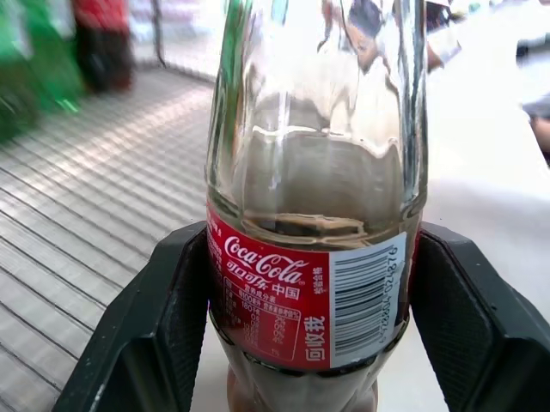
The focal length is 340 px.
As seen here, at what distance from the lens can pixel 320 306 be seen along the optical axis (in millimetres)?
63

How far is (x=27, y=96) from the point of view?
0.814 feet

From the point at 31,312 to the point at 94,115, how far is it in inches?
8.62

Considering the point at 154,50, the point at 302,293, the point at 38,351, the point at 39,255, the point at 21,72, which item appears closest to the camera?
the point at 302,293

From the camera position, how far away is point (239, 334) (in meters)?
0.073

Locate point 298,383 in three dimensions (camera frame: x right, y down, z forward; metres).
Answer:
(0.005, 0.038, 0.072)

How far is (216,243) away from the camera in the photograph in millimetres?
70

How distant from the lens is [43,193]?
0.740ft

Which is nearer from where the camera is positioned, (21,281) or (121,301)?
(121,301)

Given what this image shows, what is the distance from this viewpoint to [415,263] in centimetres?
7.8

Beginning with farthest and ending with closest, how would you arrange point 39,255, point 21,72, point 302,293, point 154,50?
point 154,50, point 21,72, point 39,255, point 302,293

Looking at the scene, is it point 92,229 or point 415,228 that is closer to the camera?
point 415,228

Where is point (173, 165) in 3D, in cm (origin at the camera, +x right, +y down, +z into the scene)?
(-8.2, -3.4, 27.6)

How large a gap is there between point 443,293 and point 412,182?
0.025 metres

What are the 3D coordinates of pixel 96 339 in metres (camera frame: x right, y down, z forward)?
(-0.032, 0.024, 0.060)

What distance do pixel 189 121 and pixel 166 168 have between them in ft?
0.297

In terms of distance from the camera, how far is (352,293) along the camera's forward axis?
6.3 cm

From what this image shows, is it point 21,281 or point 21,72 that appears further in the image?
point 21,72

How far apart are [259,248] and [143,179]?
21.6 cm

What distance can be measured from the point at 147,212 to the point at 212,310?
0.162m

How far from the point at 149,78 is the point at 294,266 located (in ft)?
1.395

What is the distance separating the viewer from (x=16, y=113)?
250mm

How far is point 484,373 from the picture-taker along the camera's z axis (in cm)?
6.1
